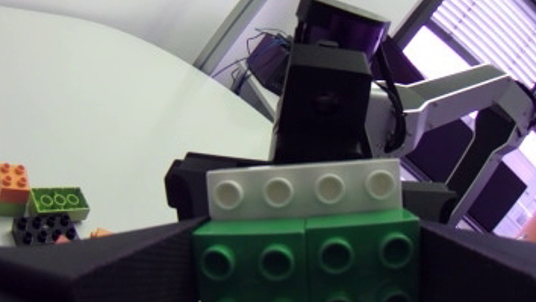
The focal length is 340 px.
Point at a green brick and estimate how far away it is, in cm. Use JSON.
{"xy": [315, 266], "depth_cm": 9.7}
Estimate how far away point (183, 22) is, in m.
1.189
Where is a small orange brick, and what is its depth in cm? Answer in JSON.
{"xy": [15, 179], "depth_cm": 22.6}
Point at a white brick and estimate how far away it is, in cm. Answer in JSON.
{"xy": [309, 188], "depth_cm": 11.4}
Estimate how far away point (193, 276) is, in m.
0.096
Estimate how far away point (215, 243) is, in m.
0.097
